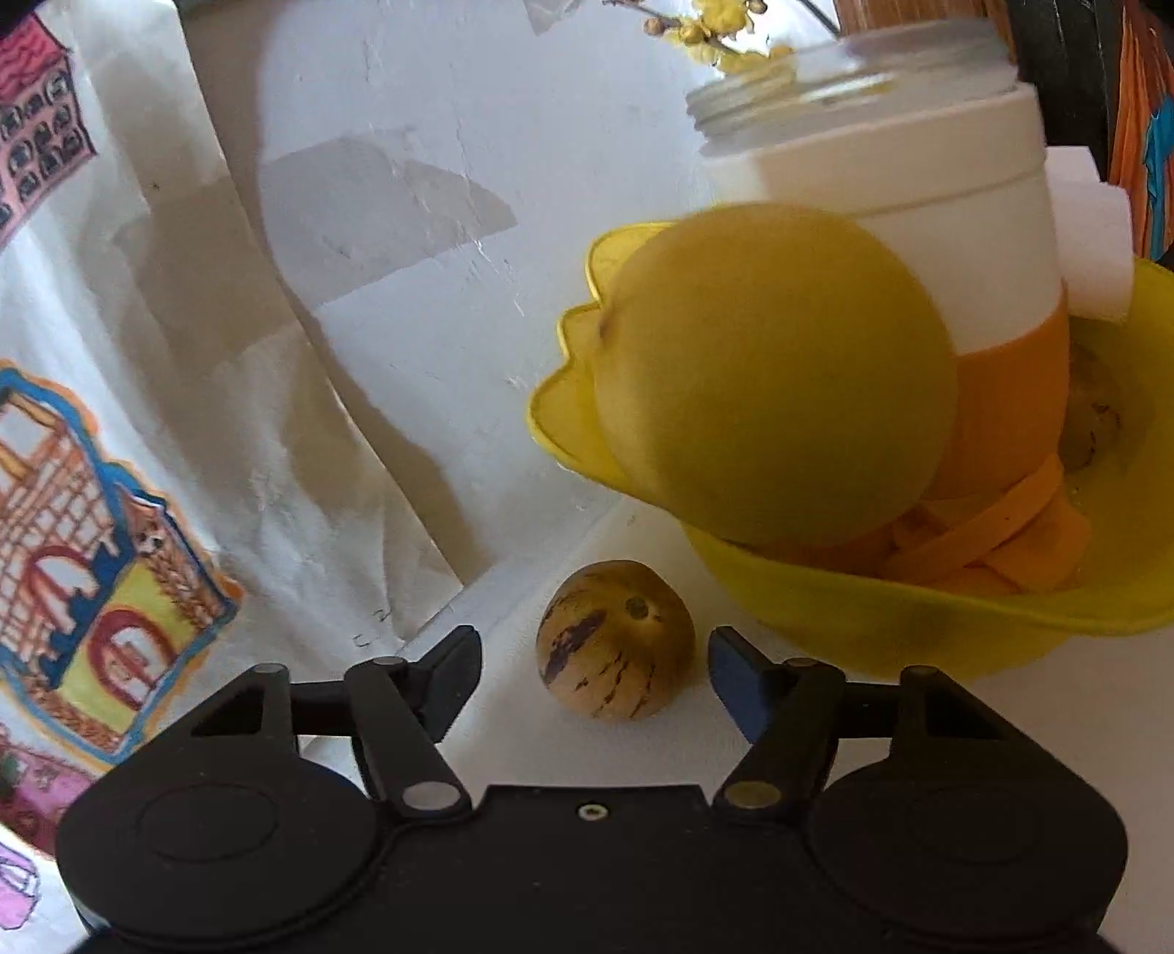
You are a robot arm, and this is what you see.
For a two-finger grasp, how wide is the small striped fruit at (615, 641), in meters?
0.048 m.
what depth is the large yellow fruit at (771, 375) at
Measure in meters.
0.058 m.
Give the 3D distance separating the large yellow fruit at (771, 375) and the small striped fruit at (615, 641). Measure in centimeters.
10.6 cm.
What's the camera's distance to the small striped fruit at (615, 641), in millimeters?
150 mm.
